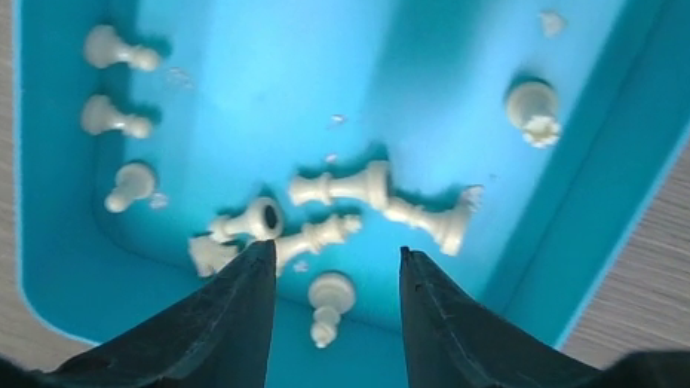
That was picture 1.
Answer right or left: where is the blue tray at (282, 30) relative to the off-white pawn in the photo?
right
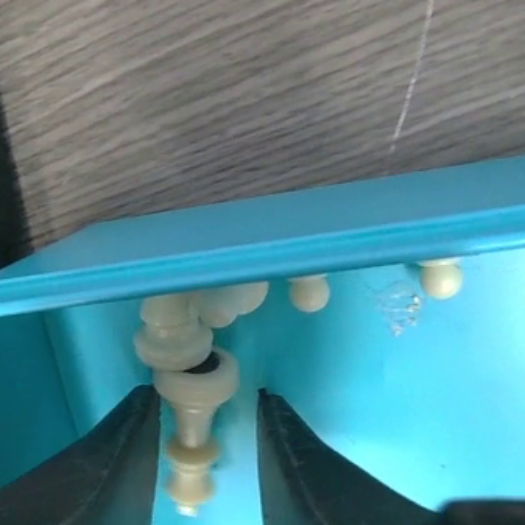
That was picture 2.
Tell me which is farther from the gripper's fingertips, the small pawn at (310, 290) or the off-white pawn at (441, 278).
the off-white pawn
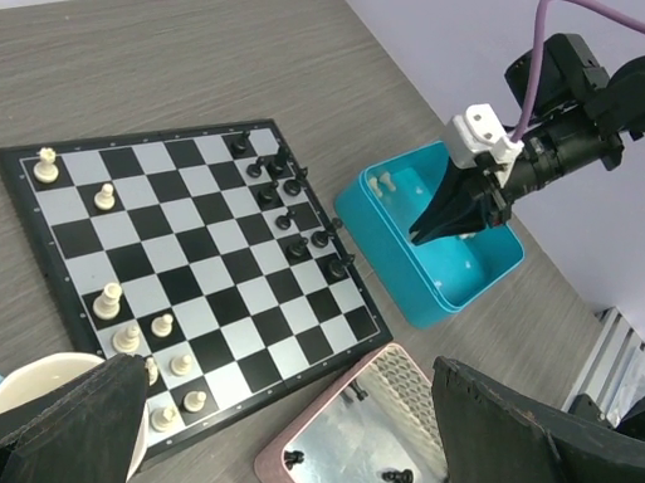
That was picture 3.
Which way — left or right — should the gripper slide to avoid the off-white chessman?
right
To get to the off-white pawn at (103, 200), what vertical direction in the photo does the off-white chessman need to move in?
up
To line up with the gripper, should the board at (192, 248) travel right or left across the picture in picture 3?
right
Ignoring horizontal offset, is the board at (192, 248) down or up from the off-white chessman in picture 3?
up
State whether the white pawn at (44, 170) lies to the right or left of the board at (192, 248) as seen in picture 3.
left
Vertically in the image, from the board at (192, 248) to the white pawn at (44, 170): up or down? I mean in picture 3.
up
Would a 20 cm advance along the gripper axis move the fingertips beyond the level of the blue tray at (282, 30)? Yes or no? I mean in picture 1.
yes
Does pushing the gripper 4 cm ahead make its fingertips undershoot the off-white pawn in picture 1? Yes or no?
yes
